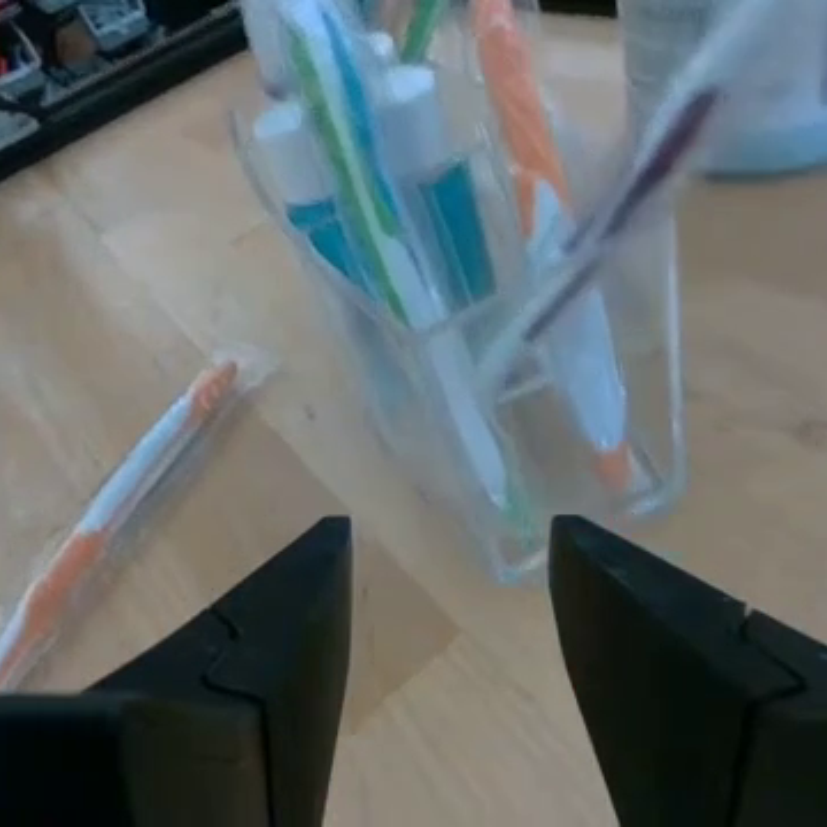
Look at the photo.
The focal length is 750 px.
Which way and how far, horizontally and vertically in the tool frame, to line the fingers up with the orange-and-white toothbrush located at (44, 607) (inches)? 4.2 inches to the left, 2.7 inches down
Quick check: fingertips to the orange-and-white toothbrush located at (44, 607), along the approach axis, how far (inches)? 3.3 inches
